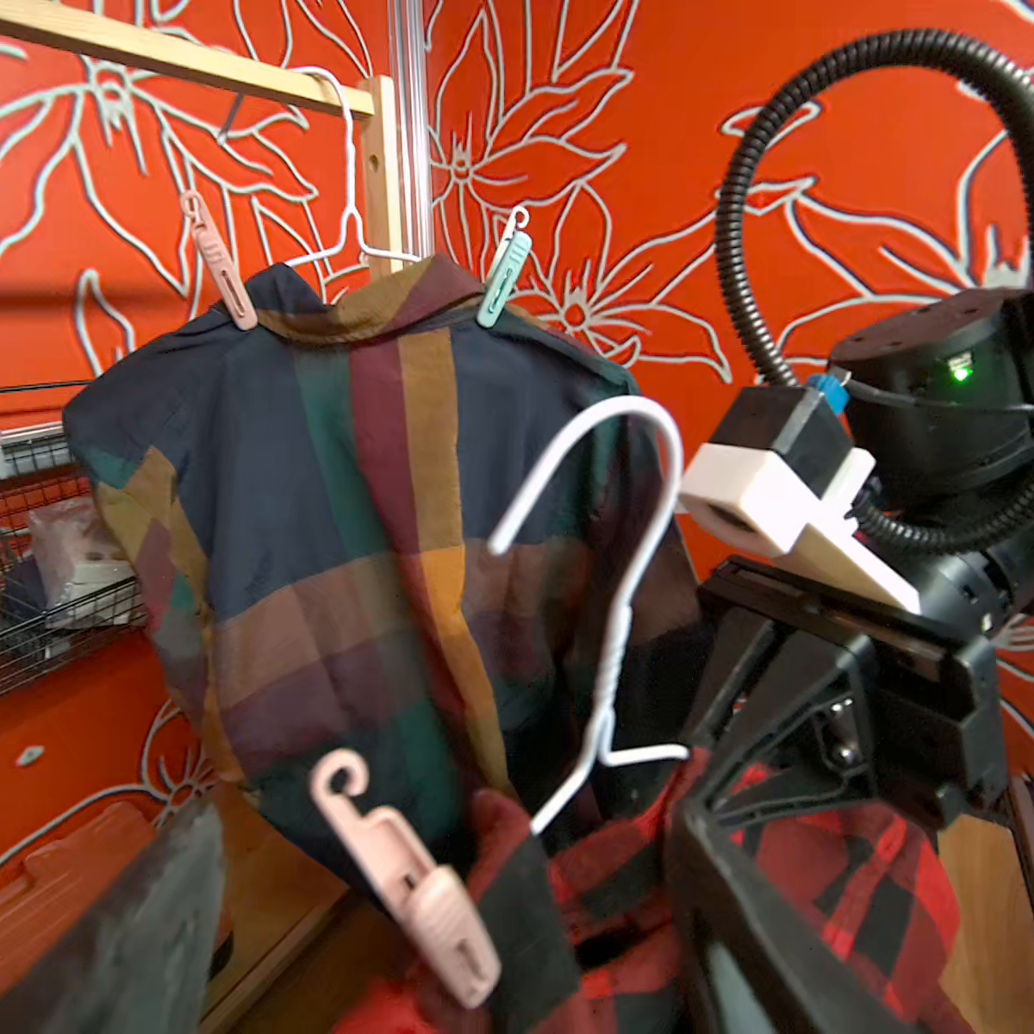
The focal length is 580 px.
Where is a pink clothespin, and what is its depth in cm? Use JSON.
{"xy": [423, 892], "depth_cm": 14.1}
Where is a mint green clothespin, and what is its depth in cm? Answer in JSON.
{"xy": [509, 260], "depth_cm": 37.6}
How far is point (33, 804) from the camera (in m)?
0.521
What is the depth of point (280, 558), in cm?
37.8
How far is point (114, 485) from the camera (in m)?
0.341
